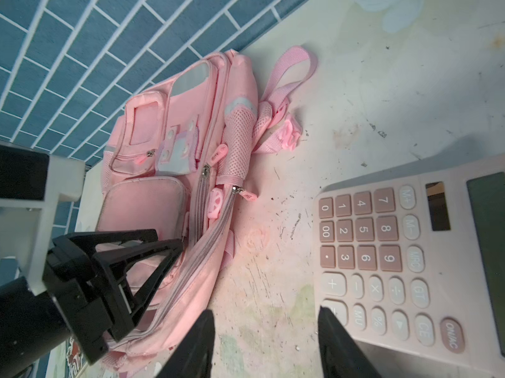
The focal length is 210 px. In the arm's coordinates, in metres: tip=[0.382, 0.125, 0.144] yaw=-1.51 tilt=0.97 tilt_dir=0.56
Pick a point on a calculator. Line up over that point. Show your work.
Calculator: at (437, 249)
Going straight down, the gripper lands at: (337, 298)
Offset right in the picture ≈ 0.075 m
Offset up in the picture ≈ 0.032 m
Picture right, in the arm's axes = (cos(yaw), sin(yaw)) = (cos(-1.51), sin(-1.51)) = (0.061, -0.998)
Picture up, in the arm's axes = (-sin(yaw), cos(yaw)) = (0.998, 0.061)
Move = offset right × picture right + offset up × picture up = 0.075 × (0.061, -0.998) + 0.032 × (0.998, 0.061) = (0.037, -0.073) m
Target = tip + move = (0.382, 0.125) + (0.037, -0.073) = (0.419, 0.052) m
Distance to move = √(0.037² + (-0.073)²) = 0.082 m
Already lined up (within 0.02 m)? 0.082 ≥ 0.02, so no
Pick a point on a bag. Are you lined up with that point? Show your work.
Bag: at (191, 128)
Going straight down, the gripper lands at: (337, 298)
Offset right in the picture ≈ -0.159 m
Offset up in the picture ≈ 0.200 m
Picture right, in the arm's axes = (cos(yaw), sin(yaw)) = (cos(-1.51), sin(-1.51)) = (0.061, -0.998)
Picture up, in the arm's axes = (-sin(yaw), cos(yaw)) = (0.998, 0.061)
Move = offset right × picture right + offset up × picture up = -0.159 × (0.061, -0.998) + 0.200 × (0.998, 0.061) = (0.190, 0.171) m
Target = tip + move = (0.382, 0.125) + (0.190, 0.171) = (0.572, 0.296) m
Distance to move = √(0.190² + 0.171²) = 0.256 m
Lined up (within 0.02 m)? 0.256 ≥ 0.02, so no
